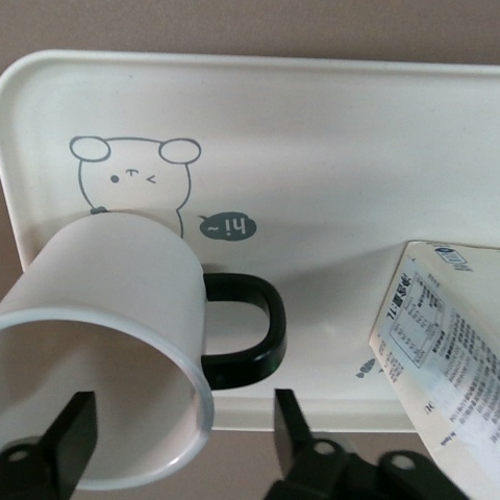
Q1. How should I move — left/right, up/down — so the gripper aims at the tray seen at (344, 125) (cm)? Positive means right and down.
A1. [+6.9, -11.8]

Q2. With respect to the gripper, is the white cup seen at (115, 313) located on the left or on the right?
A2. left

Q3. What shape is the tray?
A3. The tray looks like a rectangle with rounded corners.

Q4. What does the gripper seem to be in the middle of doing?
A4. It seems to be reaching for the mug, perhaps to pick it up or having just put it down.

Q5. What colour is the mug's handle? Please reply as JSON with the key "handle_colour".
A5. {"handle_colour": "black"}

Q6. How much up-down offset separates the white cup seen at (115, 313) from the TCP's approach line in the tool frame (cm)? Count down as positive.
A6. -4.7

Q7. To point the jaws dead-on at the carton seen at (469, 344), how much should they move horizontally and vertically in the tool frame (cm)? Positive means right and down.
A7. [+11.6, -2.5]

